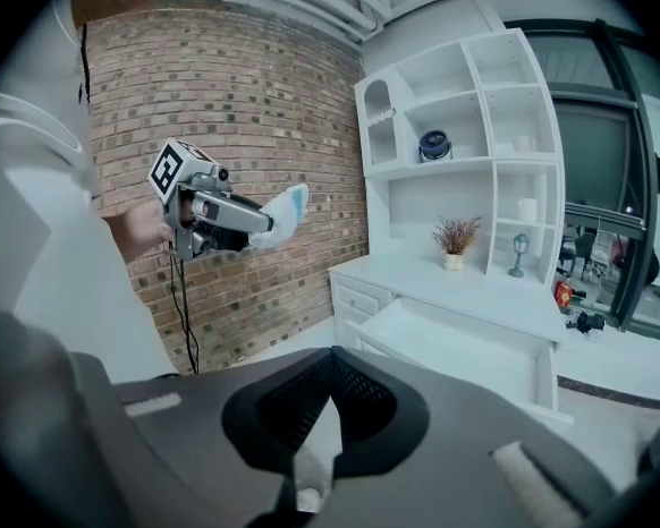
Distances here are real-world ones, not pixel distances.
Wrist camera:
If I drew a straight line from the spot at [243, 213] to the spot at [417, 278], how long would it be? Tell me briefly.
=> About 72.5cm, straight-line.
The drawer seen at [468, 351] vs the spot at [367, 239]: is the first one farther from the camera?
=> no
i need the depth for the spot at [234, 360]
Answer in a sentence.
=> The depth is 78.4cm.
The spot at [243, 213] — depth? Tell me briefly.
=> About 17.9cm.
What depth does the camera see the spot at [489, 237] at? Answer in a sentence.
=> I'd say 73.1cm.
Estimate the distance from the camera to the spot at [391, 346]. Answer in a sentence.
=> It's about 37.9cm away.
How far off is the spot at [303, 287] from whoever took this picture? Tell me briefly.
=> Around 99.7cm.
